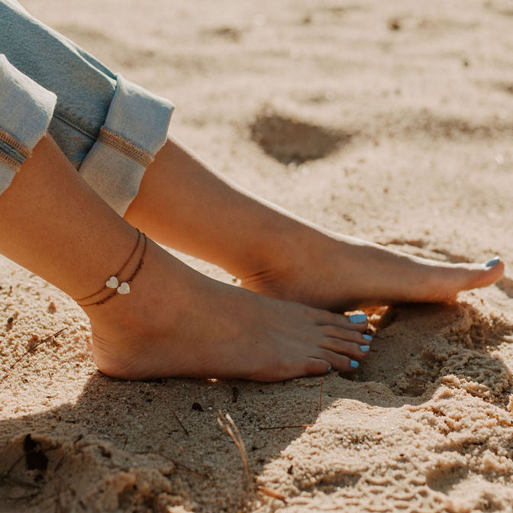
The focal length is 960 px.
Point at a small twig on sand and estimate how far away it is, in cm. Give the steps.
Pixel: (243, 453)
Opposite edges: (220, 410), (252, 501)
Size in the image = √((252 - 220)² + (501 - 410)²) = 96 px
True size ≈ 7.0 cm
Distance = focal length × true size / size in the image = 960 × 7.0 / 96 = 70.0 cm
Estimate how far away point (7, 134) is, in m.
0.672
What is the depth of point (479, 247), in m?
0.997
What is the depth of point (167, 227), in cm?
85.4
